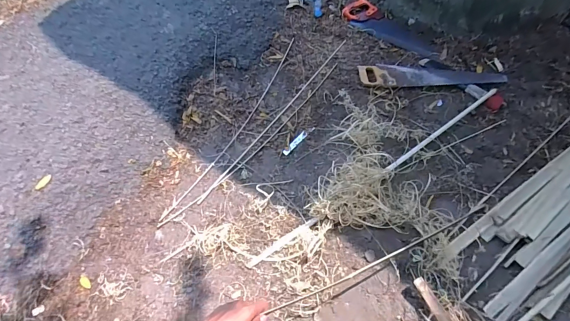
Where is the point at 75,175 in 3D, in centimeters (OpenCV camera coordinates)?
(-64.9, 4.6, 96.7)

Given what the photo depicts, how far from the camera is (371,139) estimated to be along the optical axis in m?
0.999

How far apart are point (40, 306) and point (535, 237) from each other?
130.9 cm

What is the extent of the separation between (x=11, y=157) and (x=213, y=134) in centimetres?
62.5

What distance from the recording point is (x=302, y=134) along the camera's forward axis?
108.7cm

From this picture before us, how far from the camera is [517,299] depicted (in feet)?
2.421

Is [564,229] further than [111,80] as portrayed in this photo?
No

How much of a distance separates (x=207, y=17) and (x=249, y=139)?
2.107 ft

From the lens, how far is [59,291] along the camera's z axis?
83.4 centimetres

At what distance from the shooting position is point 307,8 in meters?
1.378

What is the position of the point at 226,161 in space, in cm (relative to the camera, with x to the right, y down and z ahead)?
(-19.8, 0.2, 103.9)

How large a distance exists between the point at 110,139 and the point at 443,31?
1.386 m

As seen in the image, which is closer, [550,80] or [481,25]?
[550,80]

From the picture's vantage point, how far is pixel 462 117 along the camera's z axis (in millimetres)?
1039

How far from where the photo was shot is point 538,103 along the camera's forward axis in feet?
3.365

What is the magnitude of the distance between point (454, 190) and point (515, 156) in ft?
0.839

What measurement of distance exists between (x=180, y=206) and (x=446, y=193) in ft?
2.722

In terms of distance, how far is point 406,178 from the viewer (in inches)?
37.34

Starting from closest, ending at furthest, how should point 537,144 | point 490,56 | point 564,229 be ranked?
point 564,229
point 537,144
point 490,56

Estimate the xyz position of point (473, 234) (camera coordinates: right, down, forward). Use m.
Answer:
(0.531, 0.210, 0.833)

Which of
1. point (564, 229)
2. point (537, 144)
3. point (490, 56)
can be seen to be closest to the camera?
point (564, 229)

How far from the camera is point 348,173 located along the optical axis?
0.874m
